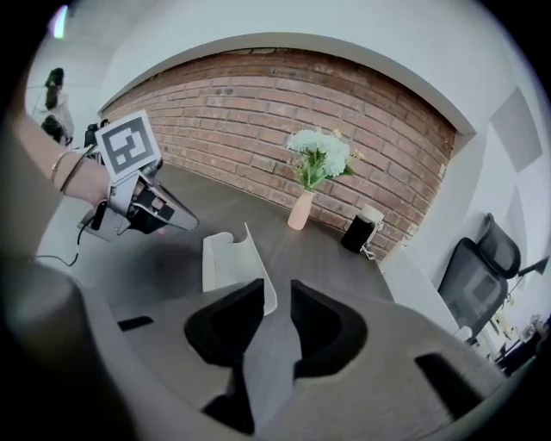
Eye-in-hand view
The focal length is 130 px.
> Distance from camera: which is greater, the point at (367, 234) or the point at (328, 233)?
1. the point at (328, 233)
2. the point at (367, 234)
1
> Tell me which of the case @ (225, 257) and the point at (376, 129) is more distant from the lens.
1. the case @ (225, 257)
2. the point at (376, 129)
2
> Let me know the depth of the point at (353, 132).
1. 15.5 inches
2. 28.9 inches
1
